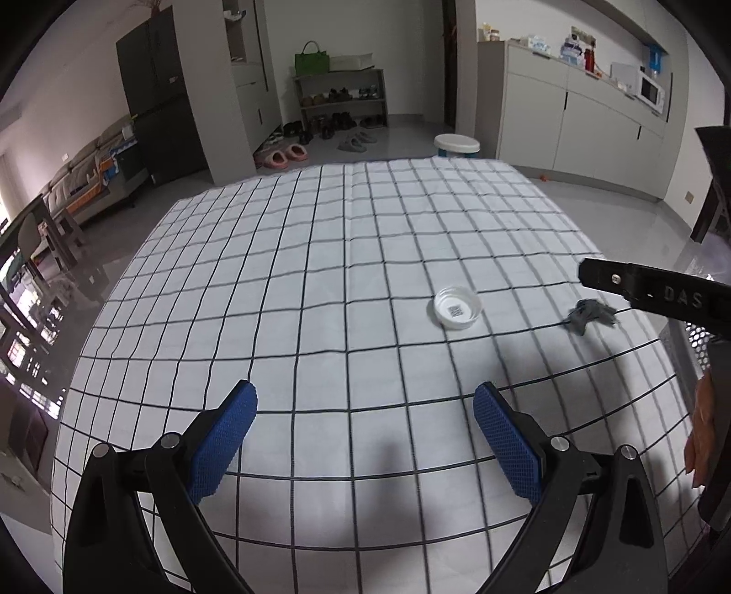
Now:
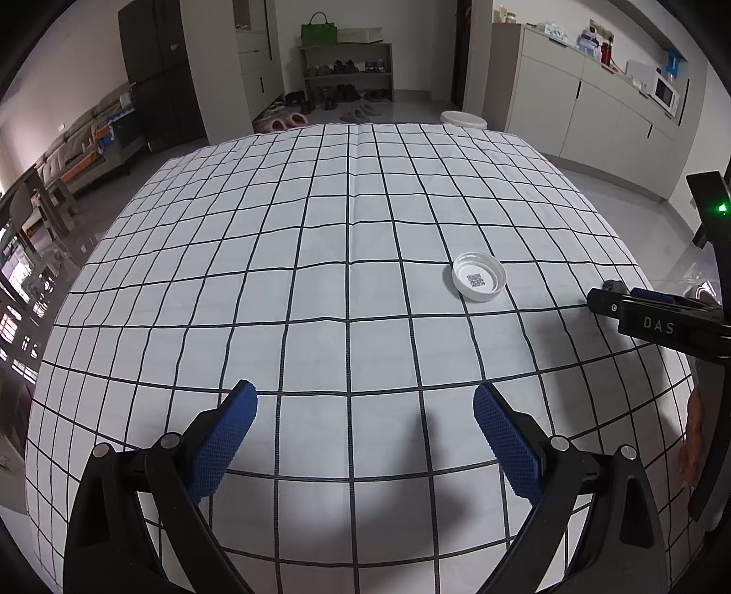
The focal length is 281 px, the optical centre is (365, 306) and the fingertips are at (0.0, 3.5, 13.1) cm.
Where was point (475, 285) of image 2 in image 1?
[455, 315]
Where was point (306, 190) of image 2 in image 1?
[307, 235]
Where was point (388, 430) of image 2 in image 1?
[381, 438]
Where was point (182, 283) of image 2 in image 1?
[204, 322]
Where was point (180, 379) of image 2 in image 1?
[208, 404]
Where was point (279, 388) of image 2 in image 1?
[292, 409]
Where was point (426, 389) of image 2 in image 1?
[412, 405]
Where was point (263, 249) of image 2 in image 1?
[273, 291]
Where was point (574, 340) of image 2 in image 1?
[546, 356]
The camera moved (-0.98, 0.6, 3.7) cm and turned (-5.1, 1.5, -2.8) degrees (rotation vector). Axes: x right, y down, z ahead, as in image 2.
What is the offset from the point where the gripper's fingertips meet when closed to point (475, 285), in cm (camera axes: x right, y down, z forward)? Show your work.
In image 1: (455, 315)
Lens distortion: too large to triangulate
Depth by eye ≈ 18.6 cm
Right of the camera ≈ 7.7 cm
Down from the camera ≈ -1.5 cm
From the fingertips = (right, down, depth) - fingertips = (7.7, -1.5, 18.6) - (0.0, 3.5, 13.1) = (7.7, -5.0, 5.5) cm
Would closing now pinch that exact spot? no
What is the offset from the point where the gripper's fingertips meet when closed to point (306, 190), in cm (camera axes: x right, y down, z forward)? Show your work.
In image 1: (307, 235)
Lens distortion: too large to triangulate
Depth by eye ≈ 26.3 cm
Right of the camera ≈ -6.0 cm
Down from the camera ≈ -11.7 cm
From the fingertips = (right, down, depth) - fingertips = (-6.0, -11.7, 26.3) - (0.0, 3.5, 13.1) = (-6.0, -15.2, 13.2) cm
Would closing now pinch that exact spot? no
